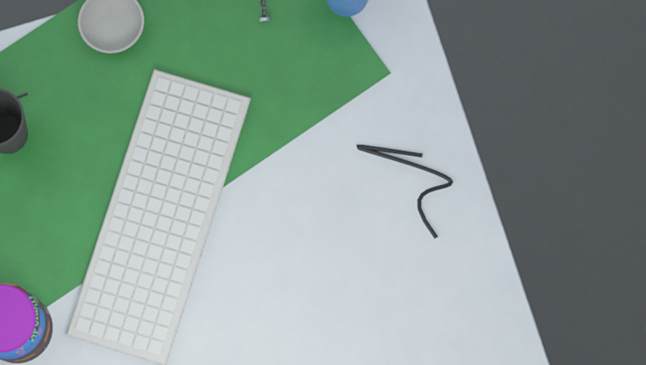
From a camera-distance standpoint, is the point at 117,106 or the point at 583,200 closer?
the point at 117,106

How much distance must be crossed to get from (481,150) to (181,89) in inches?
39.13

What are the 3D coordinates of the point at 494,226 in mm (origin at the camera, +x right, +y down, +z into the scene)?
(219, 57, 2237)

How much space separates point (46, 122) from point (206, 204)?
0.773 feet

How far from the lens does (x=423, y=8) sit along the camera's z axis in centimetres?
228.8

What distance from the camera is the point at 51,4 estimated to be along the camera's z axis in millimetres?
3168

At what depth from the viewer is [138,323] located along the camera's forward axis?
2192 mm

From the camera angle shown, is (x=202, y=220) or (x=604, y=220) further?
(x=604, y=220)

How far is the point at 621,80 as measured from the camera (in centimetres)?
314.9

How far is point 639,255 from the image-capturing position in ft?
10.145

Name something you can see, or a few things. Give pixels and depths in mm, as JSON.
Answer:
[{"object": "bowl", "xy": [110, 24], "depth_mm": 2275}]

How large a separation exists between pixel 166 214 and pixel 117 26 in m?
0.258

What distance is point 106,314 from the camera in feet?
7.197

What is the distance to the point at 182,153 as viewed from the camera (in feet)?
7.321

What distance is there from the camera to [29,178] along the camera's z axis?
7.354 feet

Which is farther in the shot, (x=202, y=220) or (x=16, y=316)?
(x=202, y=220)

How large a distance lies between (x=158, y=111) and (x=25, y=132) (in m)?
0.169

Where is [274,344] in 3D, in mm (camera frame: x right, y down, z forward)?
(-61, 205, 2208)
